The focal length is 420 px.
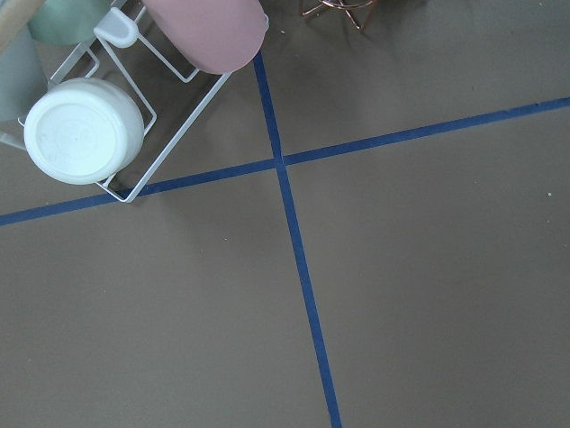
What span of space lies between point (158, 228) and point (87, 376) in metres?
0.158

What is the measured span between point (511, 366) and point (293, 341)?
21.8 centimetres

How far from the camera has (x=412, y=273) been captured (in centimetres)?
41.4

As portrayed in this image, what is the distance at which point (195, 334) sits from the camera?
40.8cm

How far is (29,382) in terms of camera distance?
0.403 m

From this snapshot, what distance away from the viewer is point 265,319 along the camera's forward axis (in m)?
0.410

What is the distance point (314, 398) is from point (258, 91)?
0.307 metres

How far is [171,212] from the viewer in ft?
1.351

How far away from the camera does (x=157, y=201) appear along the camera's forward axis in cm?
41.2

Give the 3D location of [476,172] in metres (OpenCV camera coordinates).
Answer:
(0.191, -0.041, 0.418)

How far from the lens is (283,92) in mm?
418

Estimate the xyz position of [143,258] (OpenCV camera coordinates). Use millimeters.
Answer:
(-138, 43, 410)

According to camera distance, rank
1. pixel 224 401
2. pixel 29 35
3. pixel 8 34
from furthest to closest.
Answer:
pixel 224 401, pixel 29 35, pixel 8 34

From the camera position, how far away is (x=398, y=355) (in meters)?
0.411

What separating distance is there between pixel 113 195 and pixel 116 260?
6.3 cm

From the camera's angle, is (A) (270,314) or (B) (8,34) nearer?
(B) (8,34)

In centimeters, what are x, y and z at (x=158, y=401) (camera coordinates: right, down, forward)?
(-12.3, 18.2, 40.5)

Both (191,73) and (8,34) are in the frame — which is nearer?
(8,34)

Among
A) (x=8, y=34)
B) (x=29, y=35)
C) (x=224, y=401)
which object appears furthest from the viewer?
(x=224, y=401)

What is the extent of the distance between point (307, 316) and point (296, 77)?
0.780ft

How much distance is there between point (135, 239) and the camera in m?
0.410

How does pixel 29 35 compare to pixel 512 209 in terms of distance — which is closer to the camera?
pixel 29 35

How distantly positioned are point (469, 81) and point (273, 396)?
0.369 meters
